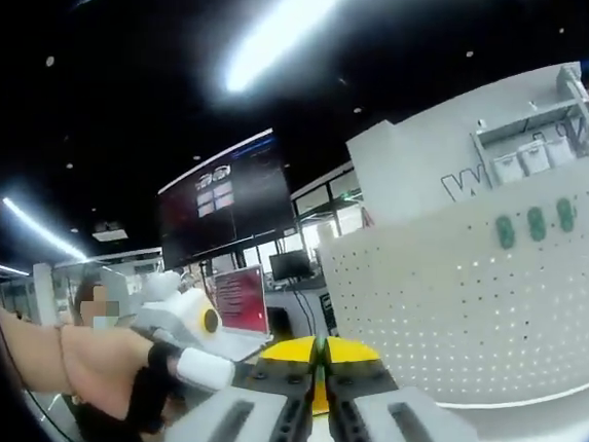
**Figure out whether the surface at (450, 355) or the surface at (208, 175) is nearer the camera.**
the surface at (450, 355)

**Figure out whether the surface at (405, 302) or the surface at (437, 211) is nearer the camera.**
the surface at (437, 211)

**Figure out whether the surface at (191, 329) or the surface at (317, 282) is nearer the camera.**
the surface at (191, 329)

